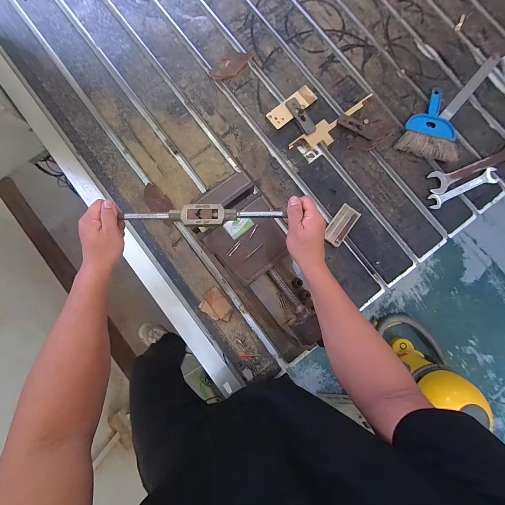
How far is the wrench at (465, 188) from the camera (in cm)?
56.5
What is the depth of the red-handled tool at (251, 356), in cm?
52.4
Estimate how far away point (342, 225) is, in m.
0.545
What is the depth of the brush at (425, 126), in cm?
57.4
